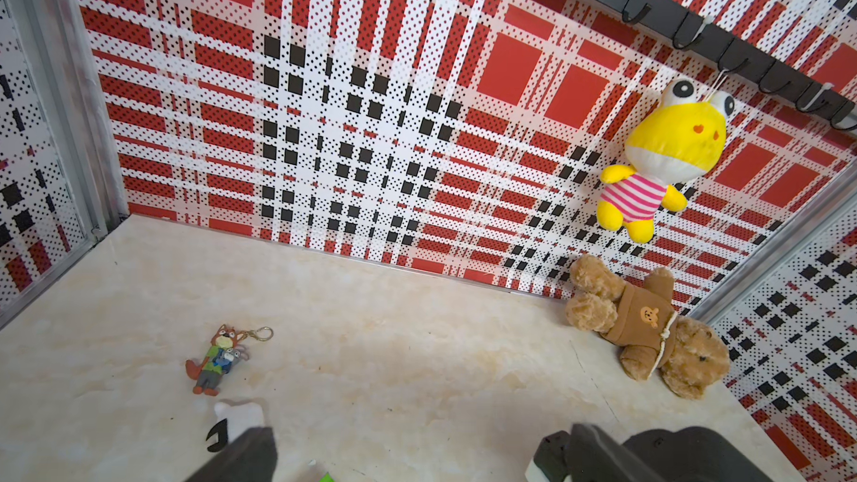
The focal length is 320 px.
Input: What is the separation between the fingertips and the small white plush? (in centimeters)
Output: around 28.8 centimeters
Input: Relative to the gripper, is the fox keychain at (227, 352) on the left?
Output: yes
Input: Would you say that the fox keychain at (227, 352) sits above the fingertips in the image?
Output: yes
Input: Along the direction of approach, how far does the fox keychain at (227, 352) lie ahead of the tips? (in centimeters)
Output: around 21.5 centimeters
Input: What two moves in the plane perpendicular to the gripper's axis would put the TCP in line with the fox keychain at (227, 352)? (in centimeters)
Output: left: 21.5 centimeters and down: 16.0 centimeters
